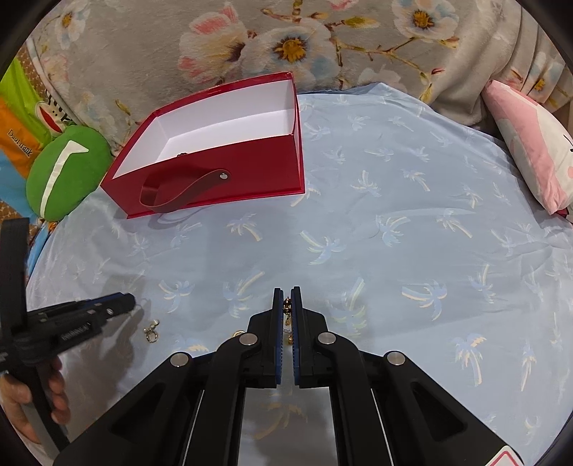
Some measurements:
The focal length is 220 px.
(1) Do you think the point at (250,214) or the point at (258,127) is closer to the camera?
Solution: point at (250,214)
(2) Along the viewing direction, how far away is the point at (239,341) in centimeters? Just the number.
Solution: 7.7
(3) the depth at the point at (448,180) in centimeters? Just the number.
Solution: 27.7
(4) Give me the range from the camera to the point at (314,286). (in centimeters) Just the number.
Solution: 20.8
(5) what's the real distance the point at (258,127) to the point at (216,142)
(in centimeters) Just the number.
Solution: 8.9
(6) Estimate depth: the point at (369,100). (in centimeters) Just the number.
Solution: 39.5
(7) What's the straight distance from the point at (239,341) over to the point at (250,214) in centimeters? Just the number.
Solution: 22.1
